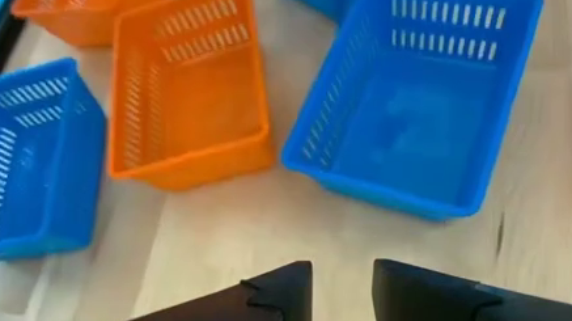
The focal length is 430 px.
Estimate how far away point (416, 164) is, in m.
0.30
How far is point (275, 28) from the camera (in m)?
0.39
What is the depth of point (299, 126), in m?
0.26
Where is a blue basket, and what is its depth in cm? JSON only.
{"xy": [415, 104], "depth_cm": 31.8}
